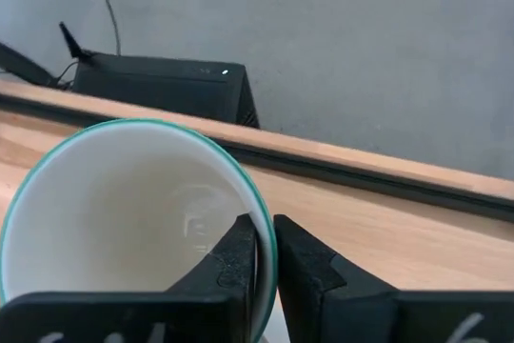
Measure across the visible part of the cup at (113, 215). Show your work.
True span ≈ 8.4 cm
Edge pixels: (12, 200), (274, 241)
Span in the image = √((274 − 12)² + (241 − 200)²) = 265 px
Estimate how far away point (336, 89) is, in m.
1.139
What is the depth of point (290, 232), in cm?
9.0
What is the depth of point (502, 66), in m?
1.063
